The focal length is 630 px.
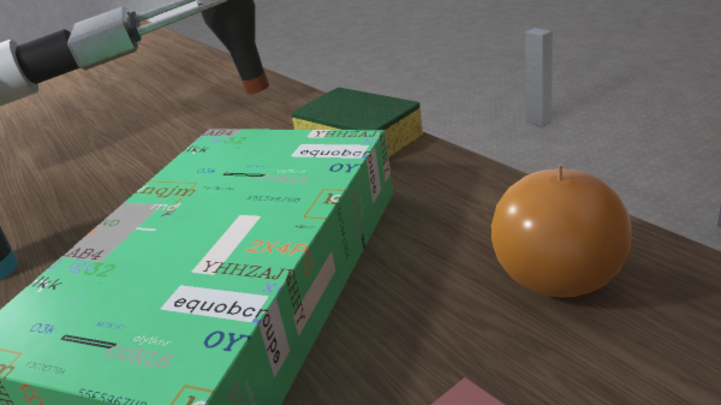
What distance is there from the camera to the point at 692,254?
42.8cm

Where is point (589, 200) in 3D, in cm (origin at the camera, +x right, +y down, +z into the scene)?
(13.1, -0.1, 37.1)

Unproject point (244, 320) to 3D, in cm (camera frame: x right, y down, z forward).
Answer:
(-6.2, 6.3, 33.5)

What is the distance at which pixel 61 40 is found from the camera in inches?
25.30

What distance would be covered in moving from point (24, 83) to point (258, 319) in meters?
0.463

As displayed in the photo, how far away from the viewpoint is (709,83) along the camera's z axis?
2.485 metres

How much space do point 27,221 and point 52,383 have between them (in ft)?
1.119

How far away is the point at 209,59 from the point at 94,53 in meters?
0.362

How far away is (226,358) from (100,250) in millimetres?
157

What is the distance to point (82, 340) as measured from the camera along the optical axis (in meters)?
0.338

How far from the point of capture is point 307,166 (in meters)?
0.479

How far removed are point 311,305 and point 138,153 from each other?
39.8 centimetres

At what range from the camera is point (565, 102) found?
2521mm

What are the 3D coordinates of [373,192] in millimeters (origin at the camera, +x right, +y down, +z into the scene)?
(9, -8, 496)

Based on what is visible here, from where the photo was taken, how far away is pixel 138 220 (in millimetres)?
444

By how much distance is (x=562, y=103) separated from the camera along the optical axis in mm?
2515

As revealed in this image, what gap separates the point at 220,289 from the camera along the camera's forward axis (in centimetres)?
36.1
